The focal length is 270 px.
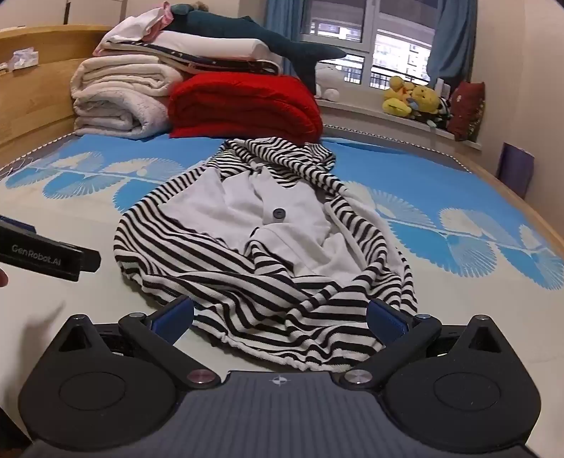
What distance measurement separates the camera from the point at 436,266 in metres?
0.385

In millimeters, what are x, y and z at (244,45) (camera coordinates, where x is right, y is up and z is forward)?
(-136, 677, 806)

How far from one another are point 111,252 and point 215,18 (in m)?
1.082

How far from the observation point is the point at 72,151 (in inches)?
28.76

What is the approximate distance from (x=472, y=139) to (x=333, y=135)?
2.928 ft

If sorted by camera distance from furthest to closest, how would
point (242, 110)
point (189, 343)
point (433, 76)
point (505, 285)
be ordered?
point (433, 76) > point (242, 110) > point (505, 285) > point (189, 343)

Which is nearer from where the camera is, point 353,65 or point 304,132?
point 304,132

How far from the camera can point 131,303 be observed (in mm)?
267

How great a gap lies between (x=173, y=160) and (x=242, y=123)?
30.6cm

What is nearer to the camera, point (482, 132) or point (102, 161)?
point (102, 161)

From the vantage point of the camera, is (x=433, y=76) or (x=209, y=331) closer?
(x=209, y=331)

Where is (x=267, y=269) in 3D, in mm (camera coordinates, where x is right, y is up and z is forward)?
(-17, -46, 303)

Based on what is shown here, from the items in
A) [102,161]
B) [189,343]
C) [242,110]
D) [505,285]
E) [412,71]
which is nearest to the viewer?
[189,343]

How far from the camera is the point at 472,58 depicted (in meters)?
1.289

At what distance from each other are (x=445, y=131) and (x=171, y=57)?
140.6 cm

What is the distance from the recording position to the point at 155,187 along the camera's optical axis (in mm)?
534

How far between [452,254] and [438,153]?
42.65 inches

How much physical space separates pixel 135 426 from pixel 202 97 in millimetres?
949

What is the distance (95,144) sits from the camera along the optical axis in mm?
800

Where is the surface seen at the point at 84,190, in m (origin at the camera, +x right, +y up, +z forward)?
(-0.466, 0.096, 0.499)

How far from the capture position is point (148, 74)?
2.734 ft

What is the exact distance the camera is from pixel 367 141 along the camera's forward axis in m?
1.109

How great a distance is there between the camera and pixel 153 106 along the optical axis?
33.55 inches
